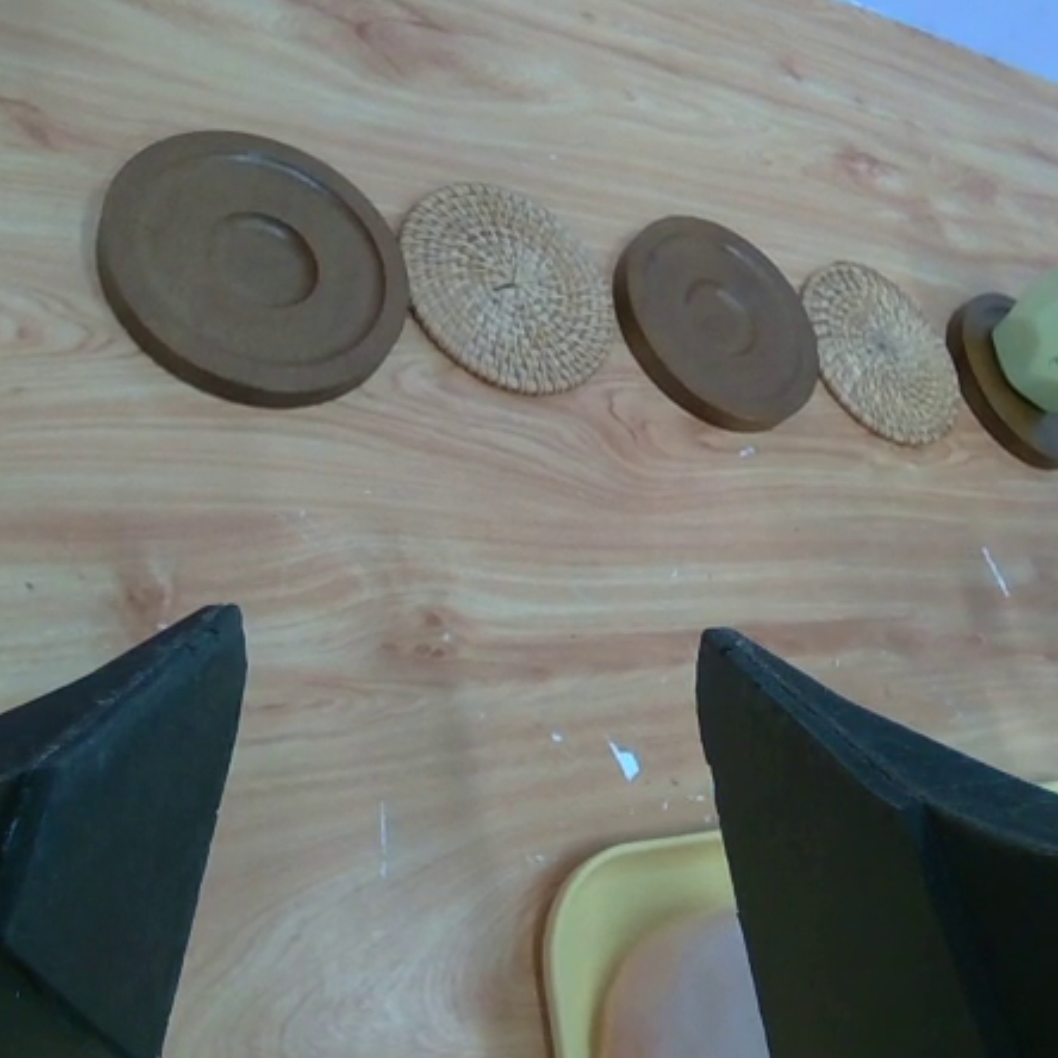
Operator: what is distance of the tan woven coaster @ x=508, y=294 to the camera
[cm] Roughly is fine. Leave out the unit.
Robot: 38
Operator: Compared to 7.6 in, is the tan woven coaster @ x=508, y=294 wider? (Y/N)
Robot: N
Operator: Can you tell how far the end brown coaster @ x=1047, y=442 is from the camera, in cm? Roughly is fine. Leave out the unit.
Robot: 51
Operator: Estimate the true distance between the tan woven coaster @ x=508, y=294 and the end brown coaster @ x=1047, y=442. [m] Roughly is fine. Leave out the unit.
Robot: 0.33
